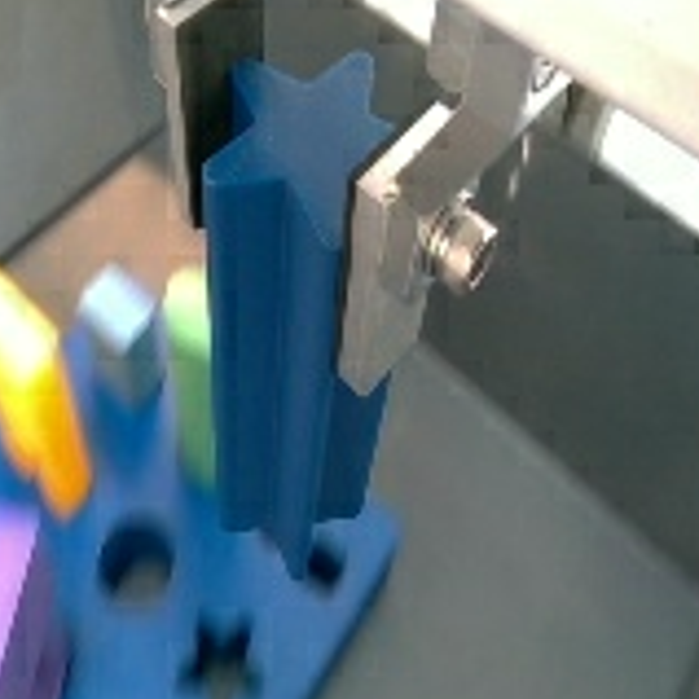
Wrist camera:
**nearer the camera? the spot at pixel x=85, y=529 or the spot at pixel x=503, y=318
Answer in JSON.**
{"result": "spot at pixel x=85, y=529"}

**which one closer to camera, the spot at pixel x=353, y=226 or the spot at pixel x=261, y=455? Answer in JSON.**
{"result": "spot at pixel x=353, y=226"}

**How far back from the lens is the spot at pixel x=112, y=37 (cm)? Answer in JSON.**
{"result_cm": 57.8}

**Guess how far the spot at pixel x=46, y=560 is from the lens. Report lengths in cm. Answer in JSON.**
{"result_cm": 27.9}

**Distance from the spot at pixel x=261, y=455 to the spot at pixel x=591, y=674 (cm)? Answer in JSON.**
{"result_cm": 33.4}

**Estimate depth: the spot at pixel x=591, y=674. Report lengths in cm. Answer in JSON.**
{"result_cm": 42.8}

